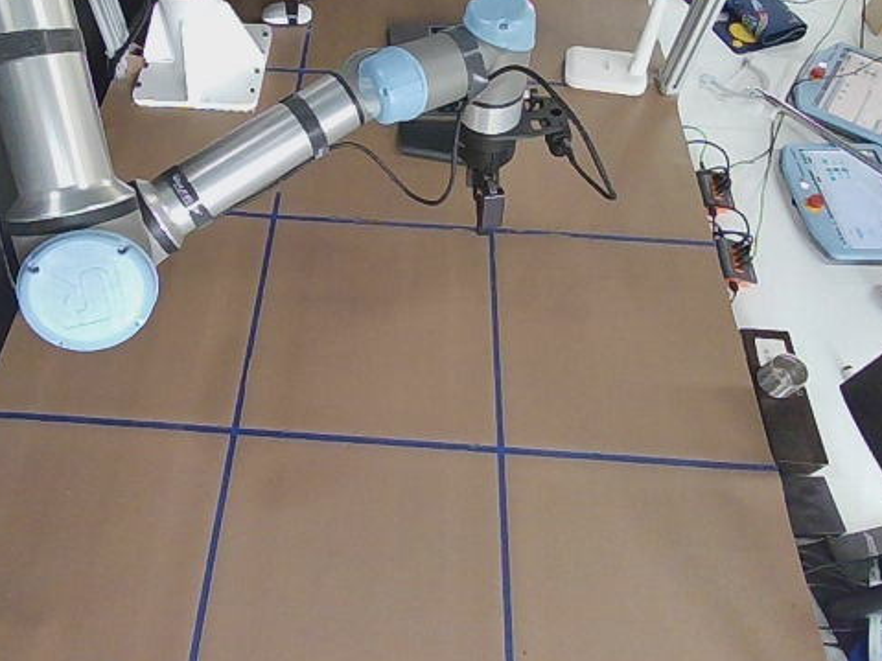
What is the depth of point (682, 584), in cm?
90.5
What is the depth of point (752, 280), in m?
1.283
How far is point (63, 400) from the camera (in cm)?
105.4
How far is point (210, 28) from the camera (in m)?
1.352
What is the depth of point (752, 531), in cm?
94.2
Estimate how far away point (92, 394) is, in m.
1.058
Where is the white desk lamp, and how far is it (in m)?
(582, 67), 1.458 m
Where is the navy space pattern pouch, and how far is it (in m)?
(750, 15), 1.723 m
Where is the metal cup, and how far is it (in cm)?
(783, 374), 108.7 cm
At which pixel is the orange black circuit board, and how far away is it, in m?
(715, 185), 1.381 m
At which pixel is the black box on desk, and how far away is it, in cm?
(781, 376), 108.2 cm
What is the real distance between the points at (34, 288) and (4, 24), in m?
0.220
